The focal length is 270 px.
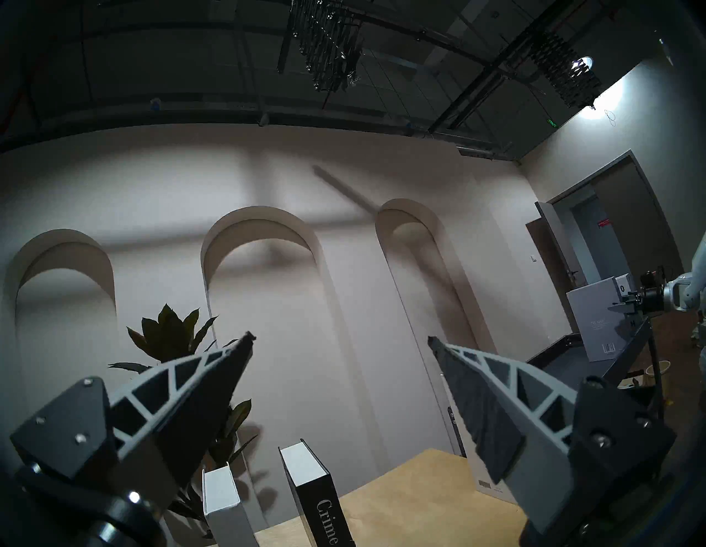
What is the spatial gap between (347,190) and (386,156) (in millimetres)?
687

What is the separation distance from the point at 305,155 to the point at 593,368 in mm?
2229

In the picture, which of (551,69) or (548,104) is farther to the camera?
(548,104)

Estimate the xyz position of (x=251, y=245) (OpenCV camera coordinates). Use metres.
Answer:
(-0.685, -0.192, 1.918)

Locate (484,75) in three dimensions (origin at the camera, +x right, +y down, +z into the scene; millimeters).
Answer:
(1189, -1689, 2016)

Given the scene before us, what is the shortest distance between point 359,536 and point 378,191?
227.5 centimetres

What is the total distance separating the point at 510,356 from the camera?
223.6cm

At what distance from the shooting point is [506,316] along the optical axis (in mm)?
2393

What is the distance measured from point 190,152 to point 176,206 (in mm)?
461

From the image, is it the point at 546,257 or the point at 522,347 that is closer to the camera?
the point at 522,347

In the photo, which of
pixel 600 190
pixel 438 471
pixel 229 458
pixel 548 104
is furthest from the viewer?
pixel 548 104

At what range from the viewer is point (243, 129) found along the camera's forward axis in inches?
79.70

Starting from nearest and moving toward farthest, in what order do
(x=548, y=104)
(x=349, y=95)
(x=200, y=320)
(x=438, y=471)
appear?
(x=438, y=471)
(x=200, y=320)
(x=349, y=95)
(x=548, y=104)

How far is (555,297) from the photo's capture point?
323.0 centimetres

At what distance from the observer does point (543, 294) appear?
3.145 meters

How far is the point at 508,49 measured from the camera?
1760 mm

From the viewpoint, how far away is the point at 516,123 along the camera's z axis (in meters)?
5.241

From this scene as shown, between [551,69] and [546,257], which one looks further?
[546,257]

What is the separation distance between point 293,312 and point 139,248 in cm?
102.7

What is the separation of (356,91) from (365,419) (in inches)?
179.40

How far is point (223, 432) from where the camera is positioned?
123.6cm

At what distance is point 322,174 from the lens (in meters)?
2.160

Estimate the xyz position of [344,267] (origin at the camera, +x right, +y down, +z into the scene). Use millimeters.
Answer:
(-15, -32, 1923)
